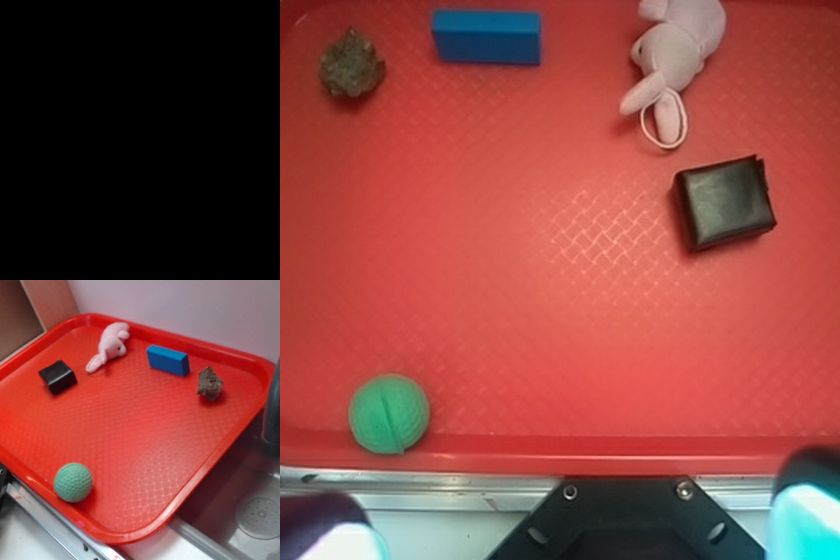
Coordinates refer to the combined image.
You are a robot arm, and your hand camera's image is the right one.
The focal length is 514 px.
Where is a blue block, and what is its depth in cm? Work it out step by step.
Pixel: (487, 36)
Opposite edges: (434, 35), (539, 38)
Size in the image = √((539 - 434)² + (38 - 35)²) = 105 px
Actual size ≈ 6.5 cm
Distance from the camera = focal length × actual size / size in the image = 514 × 6.5 / 105 = 31.8 cm
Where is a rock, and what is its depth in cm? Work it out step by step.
Pixel: (353, 64)
Opposite edges: (324, 85), (376, 50)
Size in the image = √((376 - 324)² + (85 - 50)²) = 63 px
Actual size ≈ 4.0 cm
Distance from the camera = focal length × actual size / size in the image = 514 × 4.0 / 63 = 32.6 cm
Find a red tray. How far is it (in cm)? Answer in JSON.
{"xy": [577, 342], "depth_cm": 31.3}
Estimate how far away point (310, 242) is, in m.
0.315
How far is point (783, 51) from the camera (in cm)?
33.1
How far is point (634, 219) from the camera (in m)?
0.320
